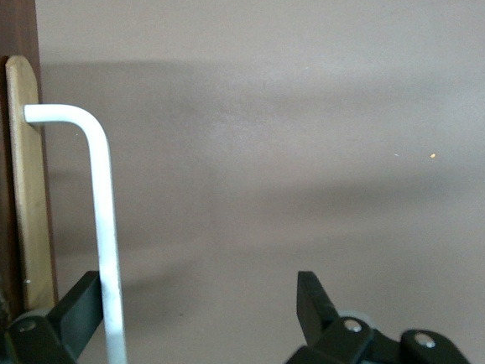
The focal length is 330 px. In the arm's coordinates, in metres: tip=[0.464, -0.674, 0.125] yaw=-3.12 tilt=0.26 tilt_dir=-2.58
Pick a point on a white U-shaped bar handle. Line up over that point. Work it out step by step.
White U-shaped bar handle: pixel (39, 114)
Where the gripper would land: (179, 242)
Gap right in the image ≈ -0.071 m
Gap up in the image ≈ 0.085 m
Image right, in the arm's axes = (cos(yaw), sin(yaw)) = (cos(-3.12), sin(-3.12)) = (-1.000, -0.022)
Image up, in the arm's axes = (-sin(yaw), cos(yaw)) = (0.022, -1.000)
Move = gap right × image right + gap up × image up = -0.071 × (-1.000, -0.022) + 0.085 × (0.022, -1.000) = (0.073, -0.083) m
Goal = tip + move = (0.464, -0.674) + (0.073, -0.083) = (0.537, -0.757) m
Length of the move = √(0.073² + (-0.083)²) = 0.111 m
Lined up already (within 0.02 m)? 0.111 ≥ 0.02, so no
